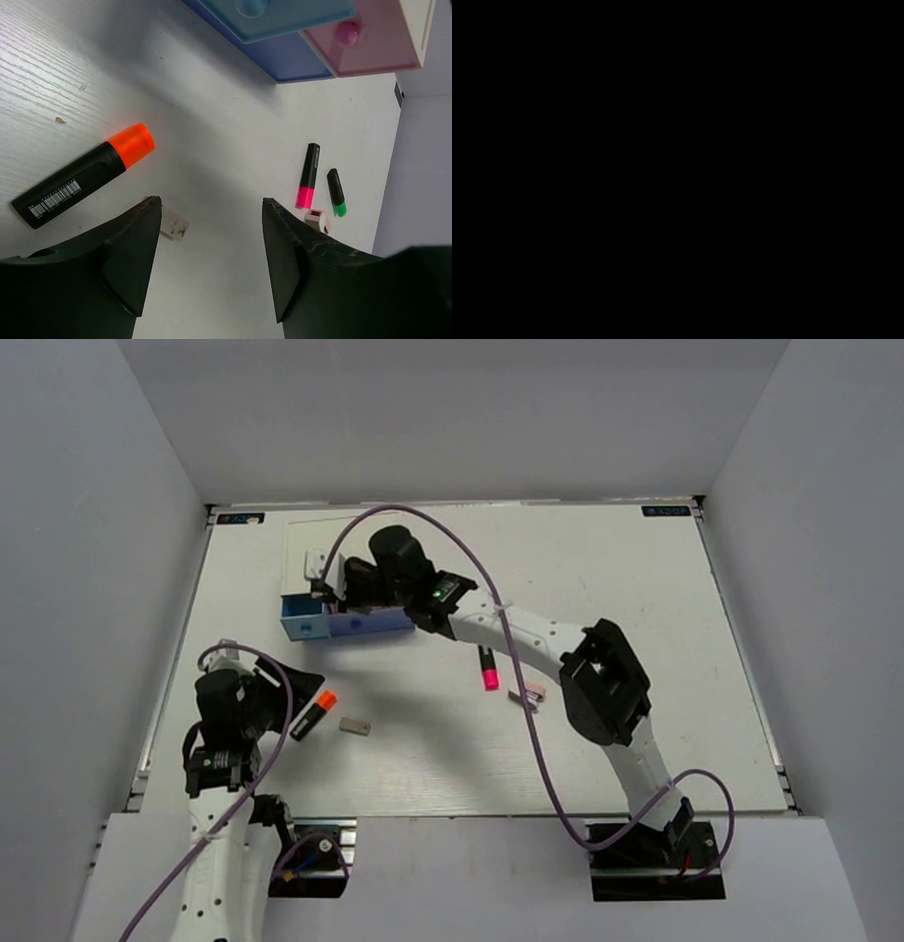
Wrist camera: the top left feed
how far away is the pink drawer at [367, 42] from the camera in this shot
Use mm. About 245 mm from the camera.
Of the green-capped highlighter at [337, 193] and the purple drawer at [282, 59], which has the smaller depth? The purple drawer sits closer.
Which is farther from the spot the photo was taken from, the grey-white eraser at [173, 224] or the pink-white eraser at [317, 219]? The pink-white eraser, it's more distant.
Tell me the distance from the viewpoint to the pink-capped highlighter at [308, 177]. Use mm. Estimated at 439 mm.
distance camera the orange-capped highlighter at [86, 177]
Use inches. Its depth is about 7.7 in.
